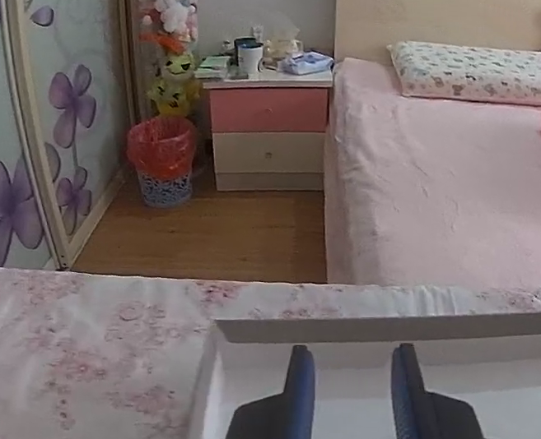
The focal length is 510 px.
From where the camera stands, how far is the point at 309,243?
1662 mm

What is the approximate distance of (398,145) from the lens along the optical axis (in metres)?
1.268

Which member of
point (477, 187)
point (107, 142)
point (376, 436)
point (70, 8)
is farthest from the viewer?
point (107, 142)

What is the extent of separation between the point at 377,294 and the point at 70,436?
0.657 feet

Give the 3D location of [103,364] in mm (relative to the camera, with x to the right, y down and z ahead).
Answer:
(-97, 80, 268)

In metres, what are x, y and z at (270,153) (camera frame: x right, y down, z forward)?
(-0.002, -0.247, 1.883)

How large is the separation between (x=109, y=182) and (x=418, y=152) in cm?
126.3

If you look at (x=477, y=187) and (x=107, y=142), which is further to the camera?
(x=107, y=142)

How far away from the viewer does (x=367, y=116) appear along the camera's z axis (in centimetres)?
144.5

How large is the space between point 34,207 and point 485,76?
1.500m

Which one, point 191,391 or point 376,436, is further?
point 191,391

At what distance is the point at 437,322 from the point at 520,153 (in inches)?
45.88

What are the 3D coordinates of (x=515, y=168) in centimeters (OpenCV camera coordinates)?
(60.3, -13.1, 114.6)

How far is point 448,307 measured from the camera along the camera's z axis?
29.6 cm

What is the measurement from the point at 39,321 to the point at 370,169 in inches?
37.48

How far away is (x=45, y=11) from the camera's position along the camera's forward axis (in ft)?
4.451

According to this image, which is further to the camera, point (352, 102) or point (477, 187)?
point (352, 102)

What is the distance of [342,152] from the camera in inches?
53.30

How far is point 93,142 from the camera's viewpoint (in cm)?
180.8

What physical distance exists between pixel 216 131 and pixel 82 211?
1.884 feet

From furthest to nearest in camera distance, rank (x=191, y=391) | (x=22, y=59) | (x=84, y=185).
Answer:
(x=84, y=185), (x=22, y=59), (x=191, y=391)

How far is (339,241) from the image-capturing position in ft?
3.770

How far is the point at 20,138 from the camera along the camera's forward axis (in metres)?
1.341
